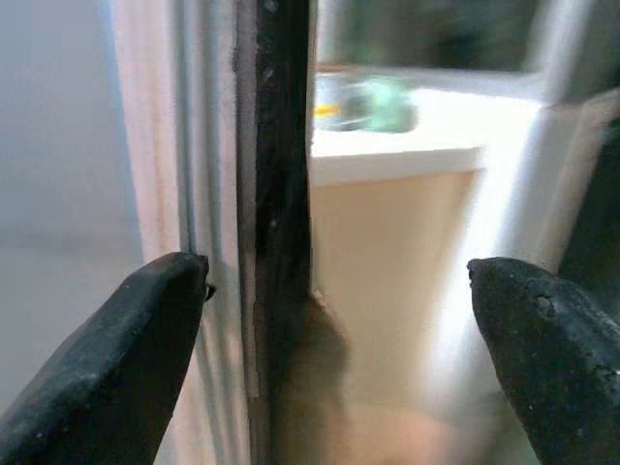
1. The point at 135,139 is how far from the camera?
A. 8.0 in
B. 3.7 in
B.
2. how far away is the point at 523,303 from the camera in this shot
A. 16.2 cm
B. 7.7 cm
B.
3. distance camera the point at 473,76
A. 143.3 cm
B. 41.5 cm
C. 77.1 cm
C.
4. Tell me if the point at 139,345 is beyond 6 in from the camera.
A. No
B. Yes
A.
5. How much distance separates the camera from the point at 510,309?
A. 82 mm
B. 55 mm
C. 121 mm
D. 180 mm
A.
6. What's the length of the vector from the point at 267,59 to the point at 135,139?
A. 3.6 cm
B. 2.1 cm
A.
